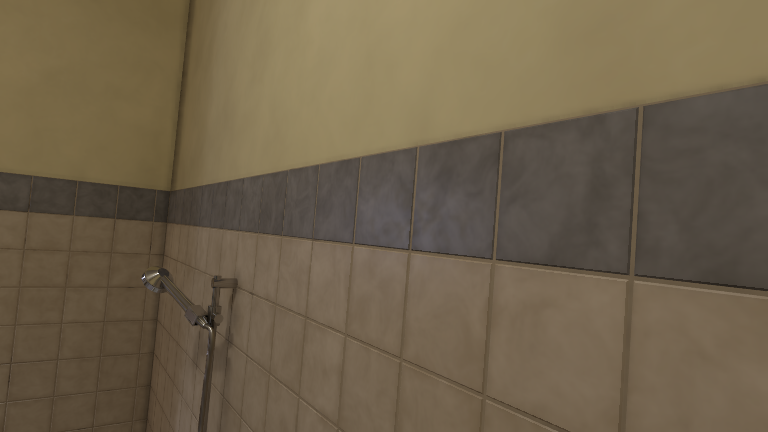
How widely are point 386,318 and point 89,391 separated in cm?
189.9

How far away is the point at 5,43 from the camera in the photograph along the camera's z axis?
69.98 inches

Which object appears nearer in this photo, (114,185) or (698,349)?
(698,349)

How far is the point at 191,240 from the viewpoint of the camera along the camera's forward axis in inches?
66.58

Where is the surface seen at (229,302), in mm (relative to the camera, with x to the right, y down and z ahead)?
(-429, 240, 1259)

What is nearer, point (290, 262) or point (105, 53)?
point (290, 262)

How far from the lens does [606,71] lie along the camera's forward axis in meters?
0.43

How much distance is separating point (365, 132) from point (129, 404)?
194.7 cm

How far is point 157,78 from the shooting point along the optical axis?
2089 mm

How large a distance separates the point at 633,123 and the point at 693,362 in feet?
0.65

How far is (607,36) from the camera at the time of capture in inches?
16.92

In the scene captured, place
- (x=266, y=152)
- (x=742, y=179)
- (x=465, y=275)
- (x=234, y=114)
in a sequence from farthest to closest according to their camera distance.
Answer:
1. (x=234, y=114)
2. (x=266, y=152)
3. (x=465, y=275)
4. (x=742, y=179)

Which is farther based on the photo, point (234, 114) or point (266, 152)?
point (234, 114)

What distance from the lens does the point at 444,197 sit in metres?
0.58

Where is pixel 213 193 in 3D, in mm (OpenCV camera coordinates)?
(-565, -75, 1503)

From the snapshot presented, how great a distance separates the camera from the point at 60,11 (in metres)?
1.88

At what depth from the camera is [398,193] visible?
66.5 centimetres

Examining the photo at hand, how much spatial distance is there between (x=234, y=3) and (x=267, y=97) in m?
0.57

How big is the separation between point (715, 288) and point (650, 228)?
0.06 metres

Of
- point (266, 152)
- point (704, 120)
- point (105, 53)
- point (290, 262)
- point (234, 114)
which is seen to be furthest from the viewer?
point (105, 53)

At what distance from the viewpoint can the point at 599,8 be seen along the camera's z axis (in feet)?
1.44

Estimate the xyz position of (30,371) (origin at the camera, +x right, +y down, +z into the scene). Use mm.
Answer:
(-1424, 626, 1826)

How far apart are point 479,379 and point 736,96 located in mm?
357
